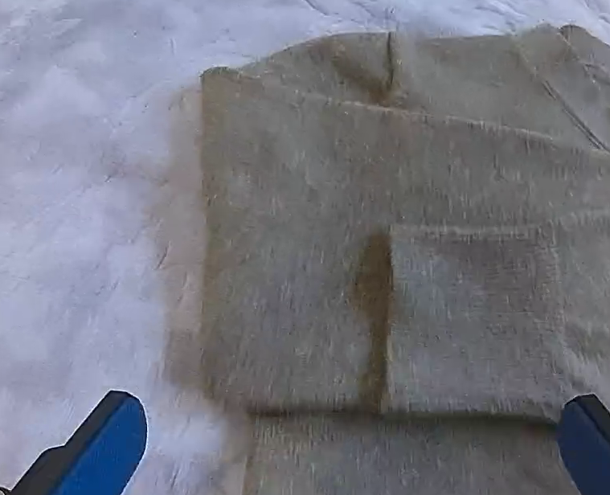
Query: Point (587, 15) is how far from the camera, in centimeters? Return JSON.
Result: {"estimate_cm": 26.8}
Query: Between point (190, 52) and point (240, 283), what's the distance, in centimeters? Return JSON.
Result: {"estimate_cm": 13.7}
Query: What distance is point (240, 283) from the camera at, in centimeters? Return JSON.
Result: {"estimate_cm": 20.6}
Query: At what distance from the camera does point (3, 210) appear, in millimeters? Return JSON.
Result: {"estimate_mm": 221}
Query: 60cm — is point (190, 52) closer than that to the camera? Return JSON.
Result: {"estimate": true}
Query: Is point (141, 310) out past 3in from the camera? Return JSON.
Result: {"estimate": true}
